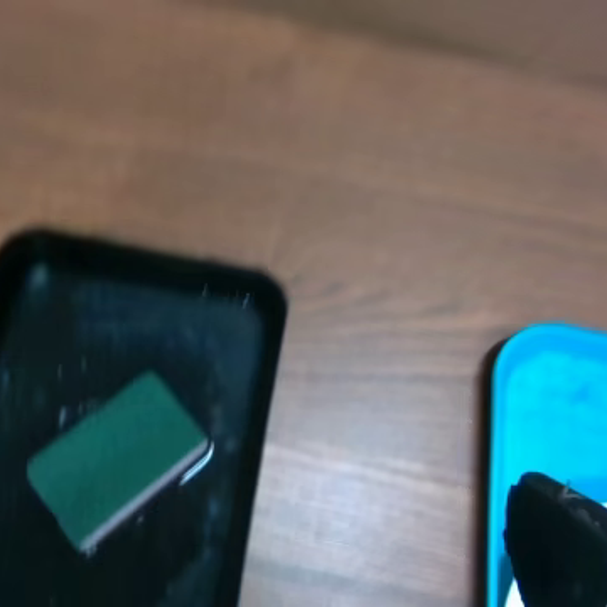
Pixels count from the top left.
To line the gripper up with the black tray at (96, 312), it needs to move 97 millimetres to the left.
With the gripper as reference, the sponge sits to the left.
Relative to the camera, the sponge sits at a depth of 299 millimetres.
Ignoring sideways offset, the black tray is ahead of the fingertips along the gripper's pointing direction by 254 millimetres.
